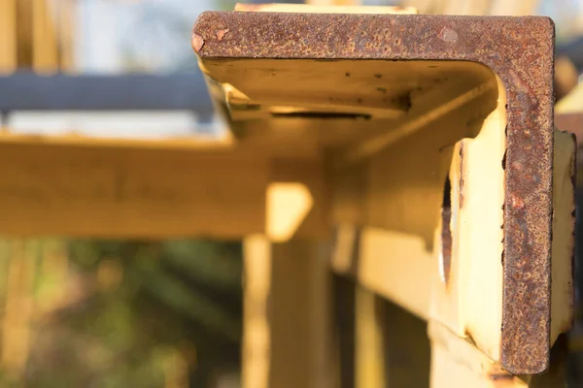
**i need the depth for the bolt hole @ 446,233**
About 270 millimetres.

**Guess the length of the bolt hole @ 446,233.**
About 33 millimetres.

